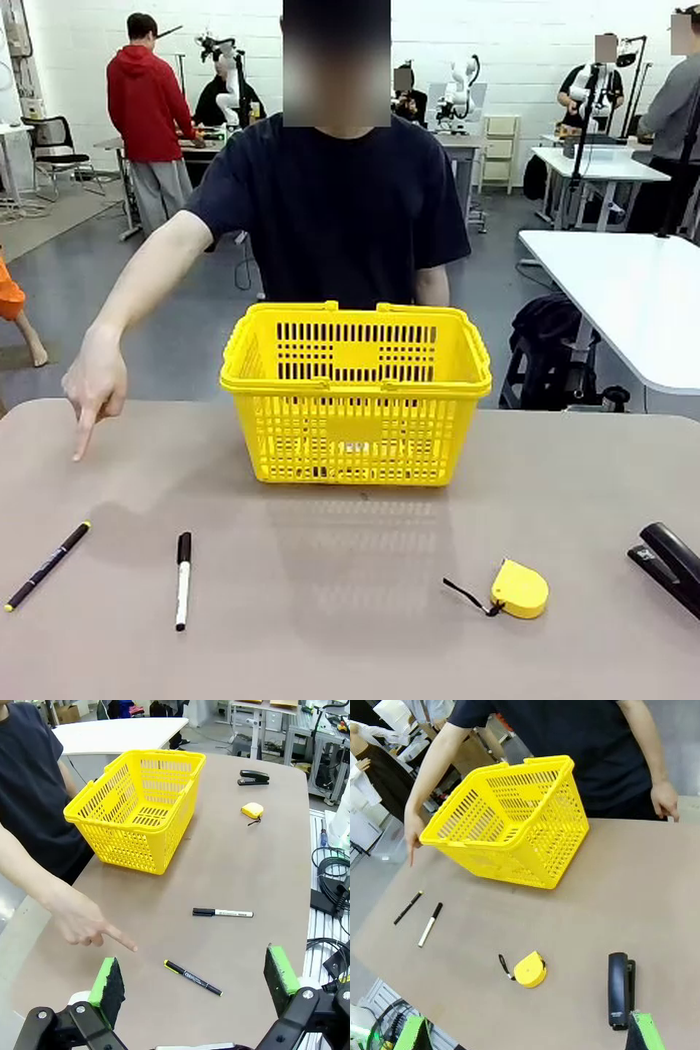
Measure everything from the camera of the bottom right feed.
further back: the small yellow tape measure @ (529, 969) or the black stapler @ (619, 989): The small yellow tape measure.
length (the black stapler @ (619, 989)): 118 mm.
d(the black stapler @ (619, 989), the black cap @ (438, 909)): 599 mm.
